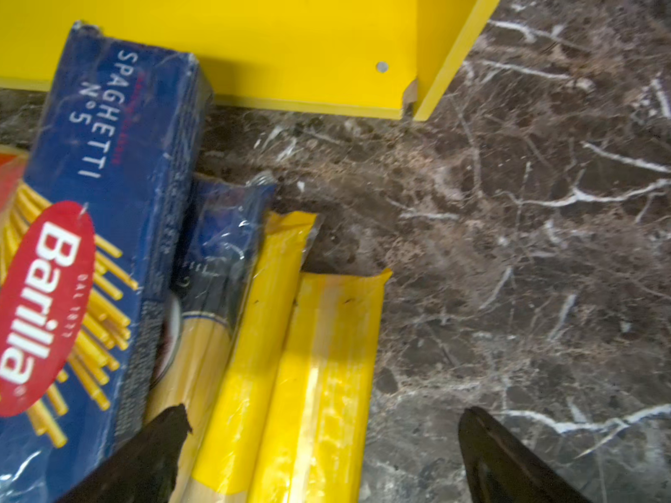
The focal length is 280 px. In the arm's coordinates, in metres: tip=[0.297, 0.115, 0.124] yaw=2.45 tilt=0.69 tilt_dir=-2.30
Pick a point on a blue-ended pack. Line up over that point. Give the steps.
Blue-ended pack: at (46, 405)
Spot straight below the gripper: (318, 377)
Error right in the picture ≈ -0.117 m
Error up in the picture ≈ -0.003 m
Picture right, in the arm's axes = (cos(yaw), sin(yaw)) = (cos(2.45), sin(2.45)) = (-0.770, 0.638)
Picture up, in the arm's axes = (-sin(yaw), cos(yaw)) = (-0.638, -0.770)
Move = error right × picture right + error up × picture up = -0.117 × (-0.770, 0.638) + (-0.003) × (-0.638, -0.770) = (0.092, -0.072) m
New position = tip + move = (0.297, 0.115) + (0.092, -0.072) = (0.389, 0.043) m
Distance to move = √(0.092² + (-0.072)²) = 0.117 m
Already lined up (within 0.02 m)? 0.117 ≥ 0.02, so no
